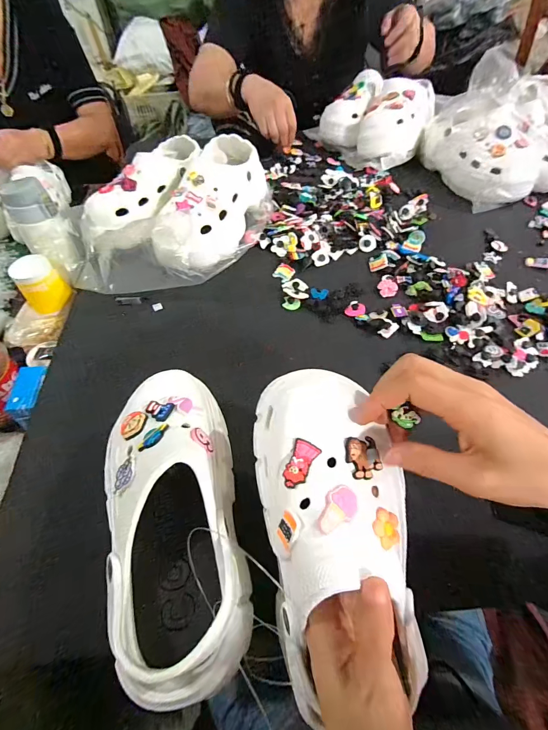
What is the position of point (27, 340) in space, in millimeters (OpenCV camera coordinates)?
(-376, -37, 515)

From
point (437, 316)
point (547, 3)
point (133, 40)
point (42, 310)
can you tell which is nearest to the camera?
point (437, 316)

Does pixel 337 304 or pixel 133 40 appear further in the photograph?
pixel 133 40

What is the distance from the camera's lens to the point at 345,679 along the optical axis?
0.185 meters

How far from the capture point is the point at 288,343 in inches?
17.96

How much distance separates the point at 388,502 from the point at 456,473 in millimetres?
49

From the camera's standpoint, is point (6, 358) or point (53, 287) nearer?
point (6, 358)

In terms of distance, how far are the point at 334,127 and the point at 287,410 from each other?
74.2cm

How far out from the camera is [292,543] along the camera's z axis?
0.206 metres

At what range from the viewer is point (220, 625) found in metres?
0.210

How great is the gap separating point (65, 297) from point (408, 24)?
81.3cm

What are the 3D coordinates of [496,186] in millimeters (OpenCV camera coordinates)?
(390, -312, 592)

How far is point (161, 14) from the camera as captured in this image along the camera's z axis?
1880 millimetres

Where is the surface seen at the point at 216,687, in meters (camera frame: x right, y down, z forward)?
(-0.036, 0.204, 0.214)

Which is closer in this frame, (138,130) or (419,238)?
(419,238)

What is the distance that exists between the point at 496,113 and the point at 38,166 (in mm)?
928

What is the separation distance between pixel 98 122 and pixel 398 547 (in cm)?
115.5

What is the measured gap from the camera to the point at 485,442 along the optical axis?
7.89 inches

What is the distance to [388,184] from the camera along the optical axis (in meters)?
0.653

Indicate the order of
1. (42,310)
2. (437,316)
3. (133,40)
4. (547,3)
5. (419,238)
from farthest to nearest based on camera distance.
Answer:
(133,40)
(547,3)
(419,238)
(42,310)
(437,316)

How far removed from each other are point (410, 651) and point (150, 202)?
627 millimetres

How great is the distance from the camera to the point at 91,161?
1.026 metres

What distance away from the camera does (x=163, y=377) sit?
1.098 feet
